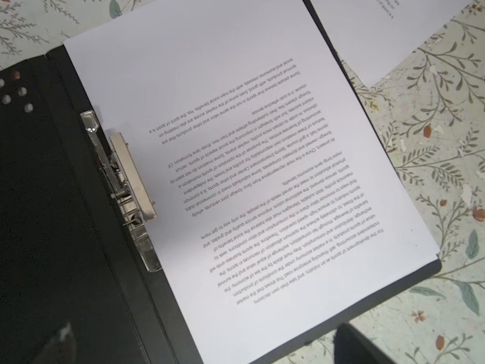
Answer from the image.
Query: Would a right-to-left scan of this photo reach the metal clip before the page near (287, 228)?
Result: no
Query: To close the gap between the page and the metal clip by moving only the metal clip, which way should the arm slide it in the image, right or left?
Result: right
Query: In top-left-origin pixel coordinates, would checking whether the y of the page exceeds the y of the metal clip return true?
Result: yes
